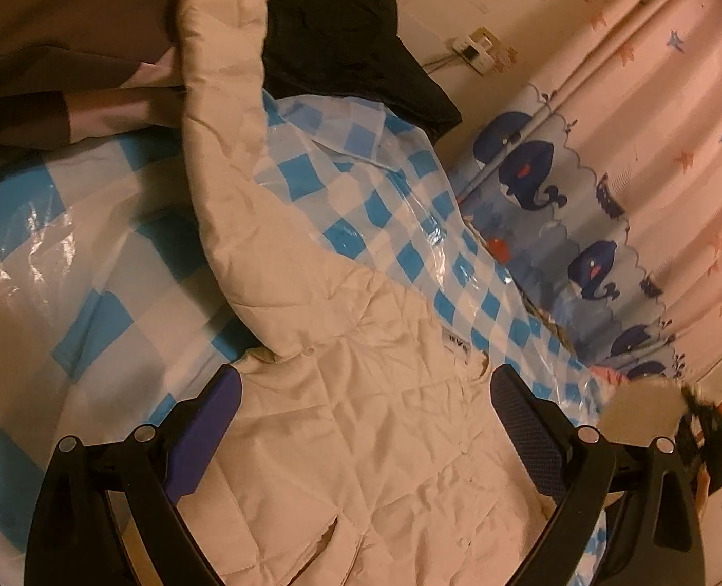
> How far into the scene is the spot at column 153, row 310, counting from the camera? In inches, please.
6.0 in.
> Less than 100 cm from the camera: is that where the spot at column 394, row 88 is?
Yep.
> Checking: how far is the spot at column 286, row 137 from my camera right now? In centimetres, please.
35.3 cm.
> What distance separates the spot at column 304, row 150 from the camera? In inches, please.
14.8 in.
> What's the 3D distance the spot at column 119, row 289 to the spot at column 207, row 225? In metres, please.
0.062 m.
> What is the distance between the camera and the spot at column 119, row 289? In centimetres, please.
13.3 cm.
